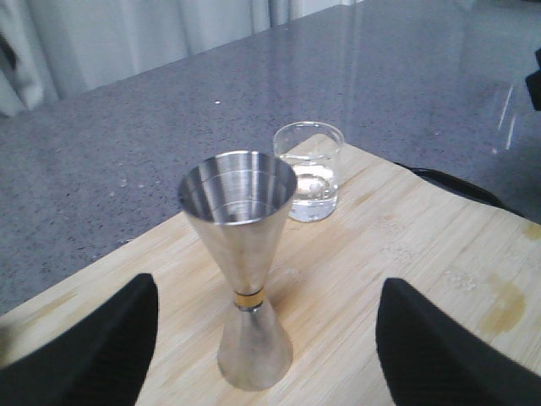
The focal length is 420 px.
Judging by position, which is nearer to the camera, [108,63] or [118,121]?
[118,121]

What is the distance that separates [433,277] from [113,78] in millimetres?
525

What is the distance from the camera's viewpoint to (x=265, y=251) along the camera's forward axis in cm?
16.5

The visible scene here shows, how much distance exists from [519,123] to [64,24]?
0.563 m

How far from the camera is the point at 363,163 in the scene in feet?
1.216

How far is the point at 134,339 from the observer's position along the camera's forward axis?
95mm

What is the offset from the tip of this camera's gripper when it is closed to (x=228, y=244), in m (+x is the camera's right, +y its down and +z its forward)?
(-0.015, -0.011, 0.037)

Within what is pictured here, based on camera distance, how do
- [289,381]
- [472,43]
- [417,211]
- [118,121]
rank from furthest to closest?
[472,43] > [118,121] > [417,211] > [289,381]

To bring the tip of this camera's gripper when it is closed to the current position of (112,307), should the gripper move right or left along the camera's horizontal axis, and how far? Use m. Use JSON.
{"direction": "left", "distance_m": 0.034}

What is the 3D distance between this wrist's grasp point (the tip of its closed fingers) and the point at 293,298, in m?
0.147

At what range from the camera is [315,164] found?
291 mm

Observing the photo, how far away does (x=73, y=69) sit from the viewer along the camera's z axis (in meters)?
0.577

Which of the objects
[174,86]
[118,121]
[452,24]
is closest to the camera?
[118,121]

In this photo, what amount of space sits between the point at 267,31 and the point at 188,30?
151 millimetres

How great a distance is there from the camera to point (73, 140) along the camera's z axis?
464mm

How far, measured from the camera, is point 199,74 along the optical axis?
0.599 m

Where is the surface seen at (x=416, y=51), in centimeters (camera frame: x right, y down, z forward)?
(21.9, -20.3, 63.2)

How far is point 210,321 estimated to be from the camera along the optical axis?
248mm

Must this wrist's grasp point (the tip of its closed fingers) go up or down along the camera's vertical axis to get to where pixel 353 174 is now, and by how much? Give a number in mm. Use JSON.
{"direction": "up", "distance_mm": 43}

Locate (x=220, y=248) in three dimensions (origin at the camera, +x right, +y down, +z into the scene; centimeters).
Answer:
(-1.9, 2.4, 15.8)

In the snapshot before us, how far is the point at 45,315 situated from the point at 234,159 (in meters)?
0.174

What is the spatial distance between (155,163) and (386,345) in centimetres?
35.1

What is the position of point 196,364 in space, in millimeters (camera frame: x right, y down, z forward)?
(-40, 97, 227)

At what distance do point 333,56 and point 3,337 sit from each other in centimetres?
54.1

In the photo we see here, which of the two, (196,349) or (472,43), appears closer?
(196,349)

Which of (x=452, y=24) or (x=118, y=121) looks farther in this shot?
(x=452, y=24)

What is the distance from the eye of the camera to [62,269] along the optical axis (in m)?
0.312
